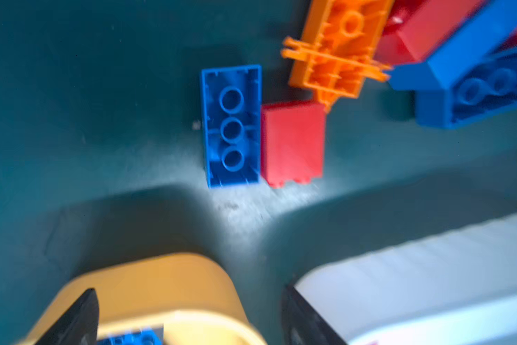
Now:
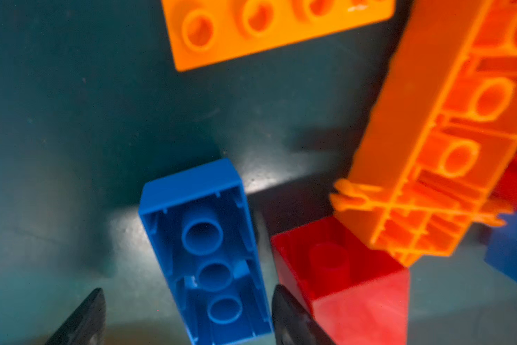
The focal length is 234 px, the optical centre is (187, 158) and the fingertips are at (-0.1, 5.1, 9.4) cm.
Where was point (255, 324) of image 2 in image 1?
[248, 173]
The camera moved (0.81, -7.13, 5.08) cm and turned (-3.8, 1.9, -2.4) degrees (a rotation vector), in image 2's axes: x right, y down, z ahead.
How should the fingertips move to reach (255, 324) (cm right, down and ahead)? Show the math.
Match in image 1: (248, 173)
Lens distortion: small
With the camera's turn undone = (248, 173) rotated by (3.8, -1.9, 2.4) degrees = (239, 160)
Disparity in y = 160 - 324 = -164 px
Pixels from centre = 160 - 158 = 2 px
Depth = (focal length × move down - pixels from centre × move ahead) / disparity = (234 × (-7.13) - 2 × 5.08) / (-164) = (-1668.42 - 10.16) / (-164) = -1678.58 / (-164) = 10.2 cm
Right of the camera ≈ 2.9 cm
Down from the camera ≈ 6.7 cm
From the fingertips = (right, down, depth) - fingertips = (2.9, 6.7, 10.2) - (-0.1, 5.1, 9.4) = (3.0, 1.6, 0.8) cm
Is that point where the fingertips would close? maybe
